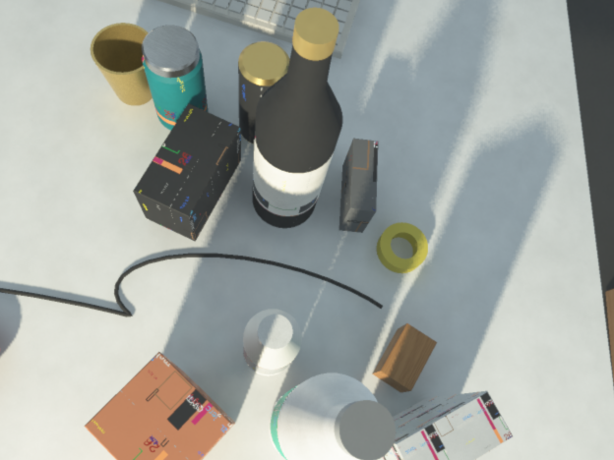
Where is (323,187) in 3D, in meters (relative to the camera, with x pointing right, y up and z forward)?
(0.020, 0.052, 0.656)

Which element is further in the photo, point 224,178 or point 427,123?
point 427,123

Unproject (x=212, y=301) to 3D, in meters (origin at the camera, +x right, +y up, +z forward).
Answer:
(-0.104, -0.078, 0.595)

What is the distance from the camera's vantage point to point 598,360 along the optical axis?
2.043 feet

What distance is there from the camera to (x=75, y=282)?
586 mm

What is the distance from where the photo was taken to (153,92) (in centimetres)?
58.9

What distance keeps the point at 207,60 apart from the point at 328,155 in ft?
0.98

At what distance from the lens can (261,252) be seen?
0.62 m

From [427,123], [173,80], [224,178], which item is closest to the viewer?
[173,80]

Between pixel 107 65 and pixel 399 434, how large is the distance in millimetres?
511

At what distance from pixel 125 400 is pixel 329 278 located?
0.29m

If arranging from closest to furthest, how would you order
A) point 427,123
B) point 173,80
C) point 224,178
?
point 173,80, point 224,178, point 427,123

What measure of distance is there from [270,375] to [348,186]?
222 millimetres

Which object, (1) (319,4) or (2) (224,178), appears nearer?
(2) (224,178)

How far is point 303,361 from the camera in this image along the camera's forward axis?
58.5 cm

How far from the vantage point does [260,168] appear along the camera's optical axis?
0.52 metres

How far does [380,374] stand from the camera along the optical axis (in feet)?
1.87

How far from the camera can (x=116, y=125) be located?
25.68 inches

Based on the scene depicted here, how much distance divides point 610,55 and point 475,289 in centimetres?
166.2

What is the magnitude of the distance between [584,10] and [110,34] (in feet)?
6.20

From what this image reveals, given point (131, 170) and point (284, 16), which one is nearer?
point (131, 170)

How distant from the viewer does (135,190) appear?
1.782ft

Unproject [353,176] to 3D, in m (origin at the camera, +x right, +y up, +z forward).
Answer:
(0.051, 0.058, 0.586)
